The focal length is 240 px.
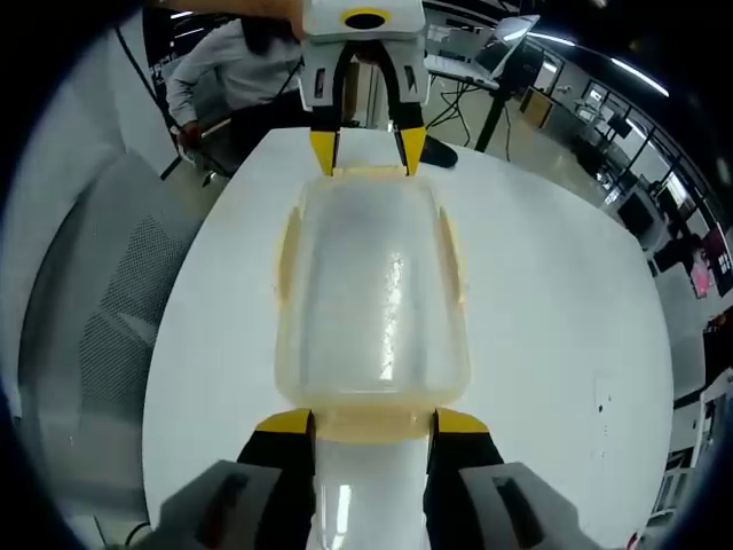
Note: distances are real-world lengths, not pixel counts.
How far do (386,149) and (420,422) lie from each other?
0.411 meters

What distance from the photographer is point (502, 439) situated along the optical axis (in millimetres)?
184

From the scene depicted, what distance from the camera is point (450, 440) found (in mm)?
76

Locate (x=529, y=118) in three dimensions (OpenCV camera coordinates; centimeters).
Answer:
(274.0, -293.3, 259.0)

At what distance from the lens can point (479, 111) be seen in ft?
7.102

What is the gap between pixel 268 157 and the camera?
1.124ft

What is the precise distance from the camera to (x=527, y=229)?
31.9 cm

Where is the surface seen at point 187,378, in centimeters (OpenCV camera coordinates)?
(-18.4, 8.9, 18.4)

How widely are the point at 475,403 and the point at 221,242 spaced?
340 millimetres

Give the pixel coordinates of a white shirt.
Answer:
(229, 69)

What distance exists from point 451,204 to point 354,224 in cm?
19.7

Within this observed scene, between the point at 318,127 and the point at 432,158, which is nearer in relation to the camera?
the point at 318,127

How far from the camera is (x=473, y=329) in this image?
23.6 centimetres

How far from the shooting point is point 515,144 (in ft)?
6.402

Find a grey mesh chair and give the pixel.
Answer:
[80,332]

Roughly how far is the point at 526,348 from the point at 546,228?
0.244 meters

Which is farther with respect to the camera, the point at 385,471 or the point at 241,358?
the point at 241,358

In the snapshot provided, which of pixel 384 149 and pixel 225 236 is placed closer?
pixel 225 236

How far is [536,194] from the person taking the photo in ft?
1.237
